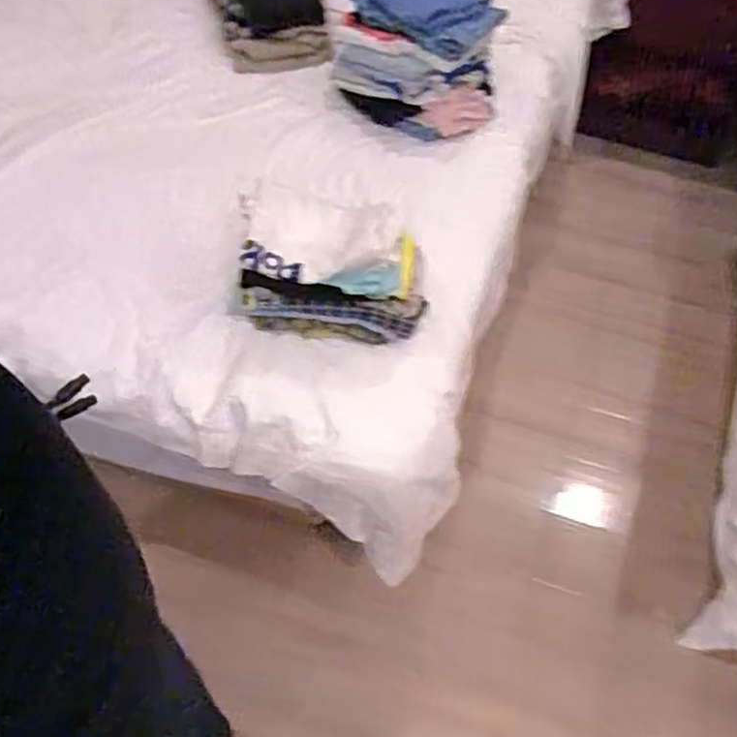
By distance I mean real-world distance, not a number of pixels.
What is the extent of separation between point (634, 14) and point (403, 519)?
1.549 metres

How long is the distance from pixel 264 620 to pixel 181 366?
53.3 cm

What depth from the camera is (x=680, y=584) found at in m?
1.431

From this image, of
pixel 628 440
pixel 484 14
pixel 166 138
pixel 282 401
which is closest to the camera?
pixel 282 401

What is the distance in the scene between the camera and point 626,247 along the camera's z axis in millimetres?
1900

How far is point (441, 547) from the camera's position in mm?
1383

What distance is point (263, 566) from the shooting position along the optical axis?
4.385 ft

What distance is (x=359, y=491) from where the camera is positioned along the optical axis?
98.8cm

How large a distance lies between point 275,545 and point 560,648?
57.7cm

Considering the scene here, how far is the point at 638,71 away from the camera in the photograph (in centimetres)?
208.0

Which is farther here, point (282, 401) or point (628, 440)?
point (628, 440)

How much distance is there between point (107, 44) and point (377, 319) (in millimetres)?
893

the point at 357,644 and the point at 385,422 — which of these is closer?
the point at 385,422

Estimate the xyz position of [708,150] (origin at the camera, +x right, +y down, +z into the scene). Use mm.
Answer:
(995, -636, 2108)

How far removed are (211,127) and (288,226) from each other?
45.7cm

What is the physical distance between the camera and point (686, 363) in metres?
1.702

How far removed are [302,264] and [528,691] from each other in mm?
863

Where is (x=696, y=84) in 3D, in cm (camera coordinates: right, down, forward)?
(92.8, -80.1, 204.2)

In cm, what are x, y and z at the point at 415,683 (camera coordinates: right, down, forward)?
(8.4, 55.8, 125.6)

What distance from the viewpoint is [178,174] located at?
135.5cm

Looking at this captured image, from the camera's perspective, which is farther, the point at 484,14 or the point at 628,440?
the point at 628,440

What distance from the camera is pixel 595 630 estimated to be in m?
1.387

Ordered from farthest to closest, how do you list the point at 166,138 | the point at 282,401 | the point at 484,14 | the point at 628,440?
1. the point at 628,440
2. the point at 166,138
3. the point at 484,14
4. the point at 282,401
